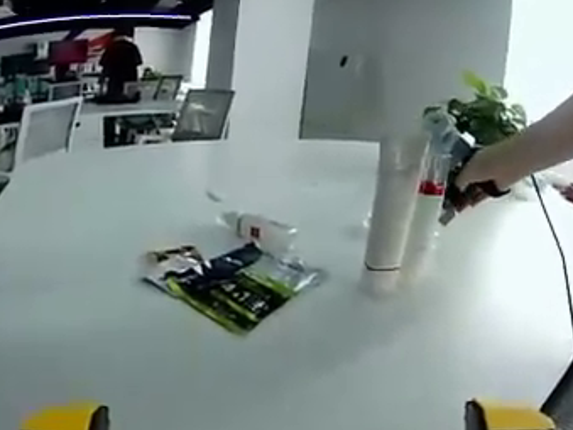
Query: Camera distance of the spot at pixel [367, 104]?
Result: around 3.41m
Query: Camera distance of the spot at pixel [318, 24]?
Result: around 3.90m
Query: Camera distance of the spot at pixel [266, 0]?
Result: around 2.73m
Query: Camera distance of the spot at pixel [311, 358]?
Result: around 0.29m
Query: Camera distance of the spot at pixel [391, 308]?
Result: around 0.37m
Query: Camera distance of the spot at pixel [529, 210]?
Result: around 0.84m
